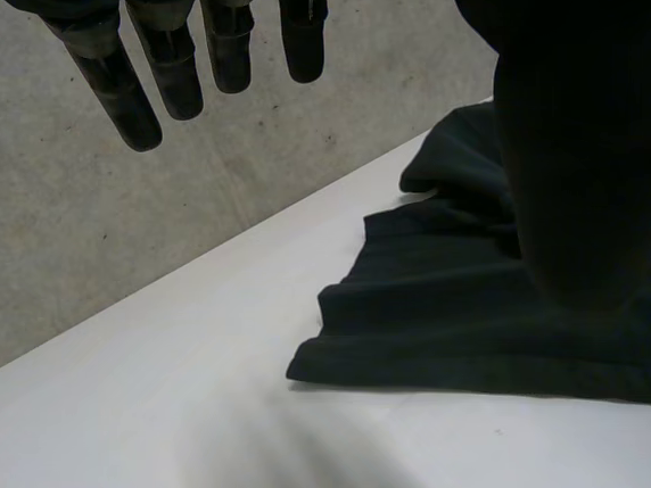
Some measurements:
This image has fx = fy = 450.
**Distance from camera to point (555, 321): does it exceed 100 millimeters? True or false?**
true

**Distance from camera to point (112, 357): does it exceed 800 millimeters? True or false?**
false

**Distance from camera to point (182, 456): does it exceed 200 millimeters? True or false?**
true

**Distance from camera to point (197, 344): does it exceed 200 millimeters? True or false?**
true

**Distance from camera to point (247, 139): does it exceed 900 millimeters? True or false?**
false

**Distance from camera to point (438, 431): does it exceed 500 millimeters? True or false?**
false

